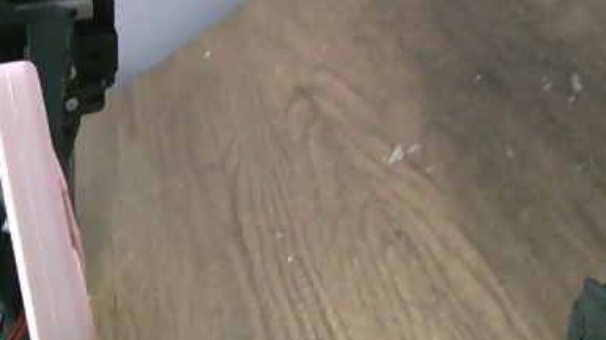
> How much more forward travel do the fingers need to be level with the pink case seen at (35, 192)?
5.0 cm forward.
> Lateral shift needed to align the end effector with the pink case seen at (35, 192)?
Looks like 5.8 cm left.
